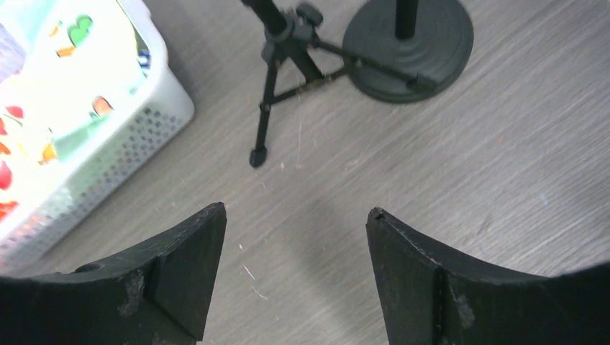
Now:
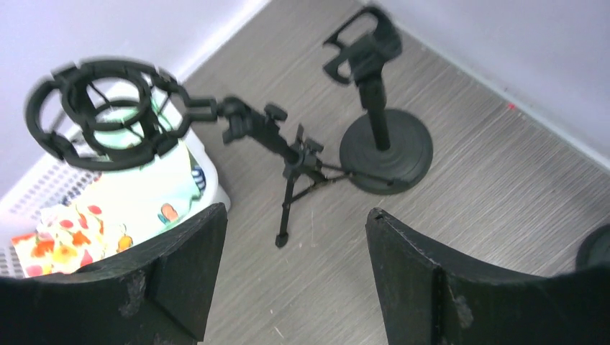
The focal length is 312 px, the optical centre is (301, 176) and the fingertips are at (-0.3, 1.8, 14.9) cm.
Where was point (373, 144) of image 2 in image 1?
[392, 30]
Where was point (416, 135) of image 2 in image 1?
[452, 21]
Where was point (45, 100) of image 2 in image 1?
out of view
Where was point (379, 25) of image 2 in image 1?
out of view
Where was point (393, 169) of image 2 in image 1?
[416, 65]
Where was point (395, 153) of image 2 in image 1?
[420, 44]
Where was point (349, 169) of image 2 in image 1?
[356, 54]
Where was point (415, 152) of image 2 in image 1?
[448, 44]
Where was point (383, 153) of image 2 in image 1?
[404, 43]
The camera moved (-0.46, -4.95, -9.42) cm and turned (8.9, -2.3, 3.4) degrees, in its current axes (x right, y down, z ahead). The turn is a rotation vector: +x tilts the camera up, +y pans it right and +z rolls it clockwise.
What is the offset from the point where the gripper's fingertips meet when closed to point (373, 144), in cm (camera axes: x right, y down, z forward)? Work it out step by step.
Same point in image 1: (392, 30)
Lens distortion: small
With the camera's turn undone = (392, 30) rotated by (-8.9, 2.3, -3.4) degrees = (393, 79)
Shift in y = 79 - 144 = -65 px
Pixels from centre = 79 - 176 = -97 px
Depth = (focal length * move down - pixels from centre * move ahead) / shift = (312 * (-4.95) - (-97) * (-9.42)) / (-65) = (-1544.4 - 913.74) / (-65) = -2458.14 / (-65) = 37.8 cm
Right of the camera = (x - centre x) * depth / focal length = (373 - 301) * 37.8 / 312 = 8.7 cm
Down from the camera = (y - centre y) * depth / focal length = (144 - 176) * 37.8 / 312 = -3.9 cm
From the fingertips = (right, down, depth) - fingertips = (8.7, -3.9, 37.8) - (-0.3, 1.8, 14.9) = (9.0, -5.7, 22.9) cm
Would closing now pinch that exact spot? no
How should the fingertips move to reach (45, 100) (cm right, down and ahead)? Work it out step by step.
Same point in image 1: out of view, so can't triangulate
Depth: about 18.4 cm
Right of the camera: about -15.3 cm
Down from the camera: about -4.5 cm
From the fingertips = (right, down, depth) - fingertips = (-15.3, -4.5, 18.4) - (-0.3, 1.8, 14.9) = (-15.0, -6.3, 3.5) cm
Would closing now pinch that exact spot? no
